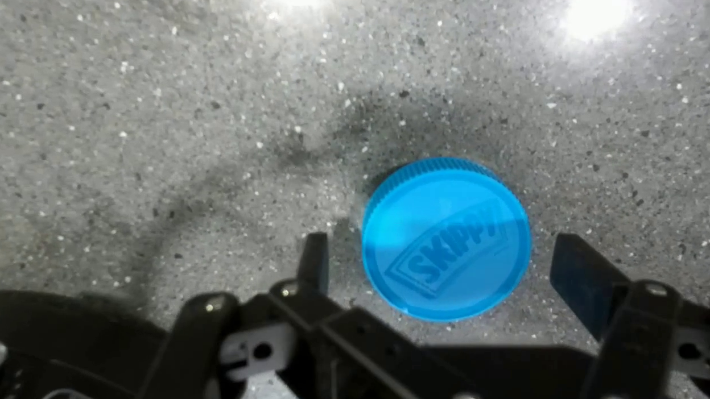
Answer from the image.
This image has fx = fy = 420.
Depth reading at the surface at x=521, y=75? (in centimetres) Number only. Answer: 17.0
How far is the surface at x=219, y=269 from where the picture was taken? (in centimetres) Number only. Answer: 20.2
What is the distance between the camera and the surface at x=70, y=257? (in centimetres) Number only. Answer: 20.1
Depth to the surface at x=627, y=84, please. (in centimetres) Number only. Answer: 17.1
Is the surface at x=704, y=116 at less than 30 centimeters from the camera? Answer: Yes.
Tell me how far into the scene the surface at x=451, y=328 sits, measured from the camera. (in centimetres) Number only. Answer: 21.1
Where along the depth axis is the surface at x=35, y=103, counting from the camera? (in centimetres) Number only. Answer: 17.8
